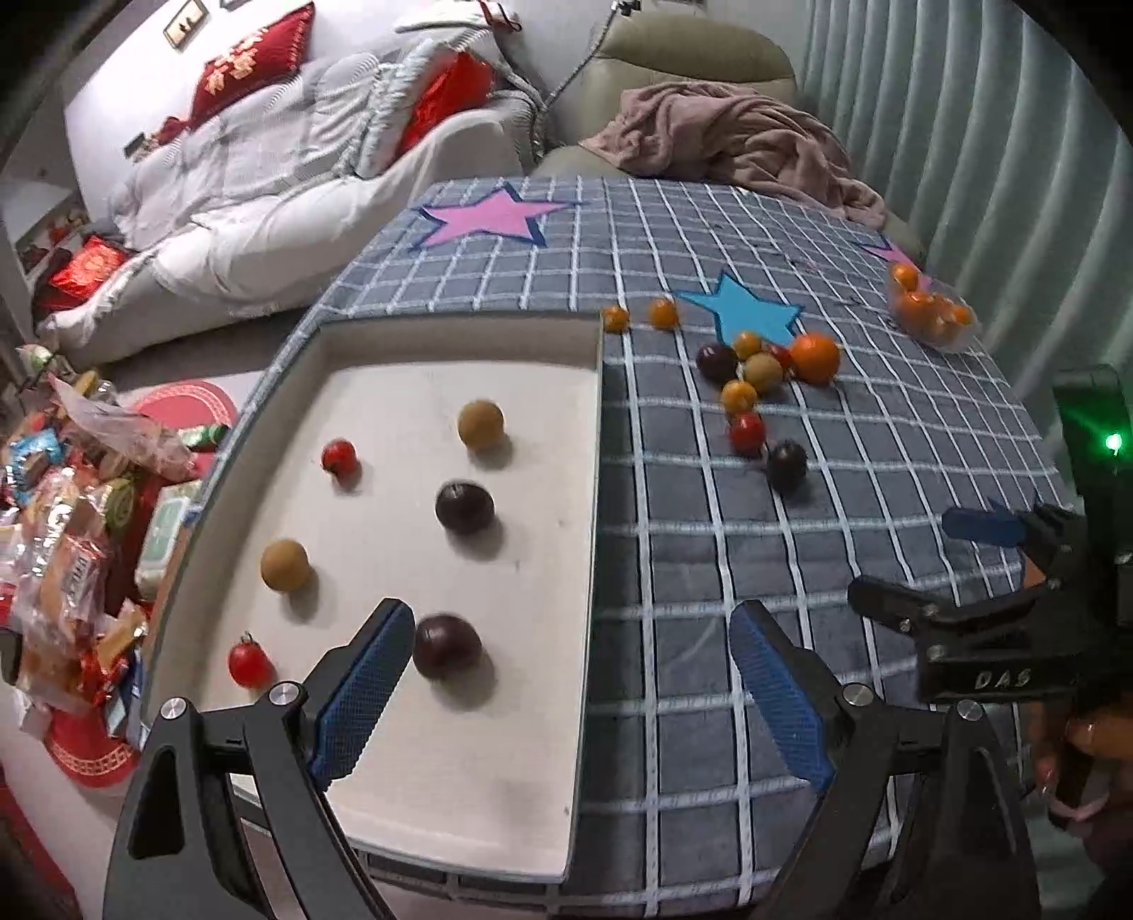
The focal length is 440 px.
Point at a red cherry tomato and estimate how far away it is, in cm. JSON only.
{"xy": [340, 461], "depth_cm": 21.5}
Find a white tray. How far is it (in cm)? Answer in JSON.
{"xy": [466, 774], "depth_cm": 14.3}
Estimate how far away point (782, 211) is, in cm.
50.6
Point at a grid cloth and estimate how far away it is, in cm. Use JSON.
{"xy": [690, 806], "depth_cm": 13.7}
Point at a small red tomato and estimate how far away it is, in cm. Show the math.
Pixel: (745, 432)
Endpoints: (747, 412), (747, 456)
Apparent span = 456 − 412 = 44 px
Physical span ≈ 2.4 cm
Depth = focal length × physical span ÷ apparent span = 440 × 2.4 ÷ 44 = 24.0 cm
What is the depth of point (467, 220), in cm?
44.7
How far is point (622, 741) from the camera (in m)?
0.15
